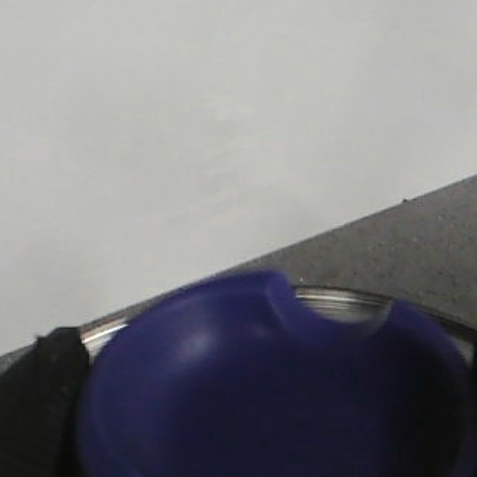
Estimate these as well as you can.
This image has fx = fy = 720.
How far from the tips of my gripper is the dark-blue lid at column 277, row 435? Looks like 0.8 cm.
